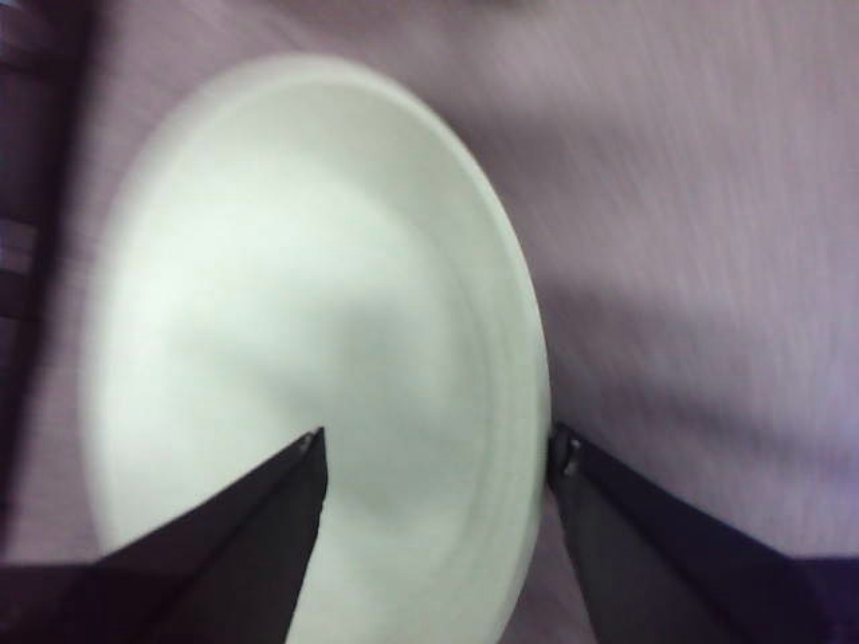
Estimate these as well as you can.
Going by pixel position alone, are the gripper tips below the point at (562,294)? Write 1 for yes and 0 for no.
1

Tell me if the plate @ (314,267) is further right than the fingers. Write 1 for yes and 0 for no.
0

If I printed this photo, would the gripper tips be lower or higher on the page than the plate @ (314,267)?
lower

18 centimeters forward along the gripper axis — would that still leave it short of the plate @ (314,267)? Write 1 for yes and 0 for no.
0

